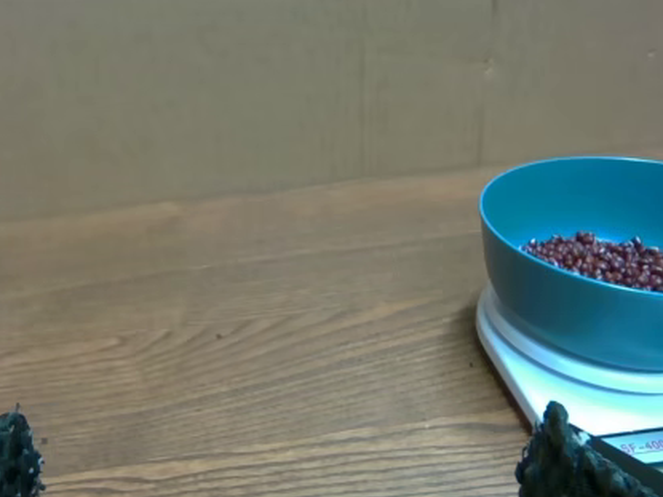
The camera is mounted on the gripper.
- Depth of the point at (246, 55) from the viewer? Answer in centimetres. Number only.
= 54.8
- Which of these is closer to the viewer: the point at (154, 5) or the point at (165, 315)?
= point at (165, 315)
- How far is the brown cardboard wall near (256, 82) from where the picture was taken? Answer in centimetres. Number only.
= 56.3
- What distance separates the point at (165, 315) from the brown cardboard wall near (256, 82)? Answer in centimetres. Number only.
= 28.5
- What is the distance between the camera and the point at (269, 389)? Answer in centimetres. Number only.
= 33.4
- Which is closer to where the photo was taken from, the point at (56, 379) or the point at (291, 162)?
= point at (56, 379)
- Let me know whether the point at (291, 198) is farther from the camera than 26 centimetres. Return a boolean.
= true
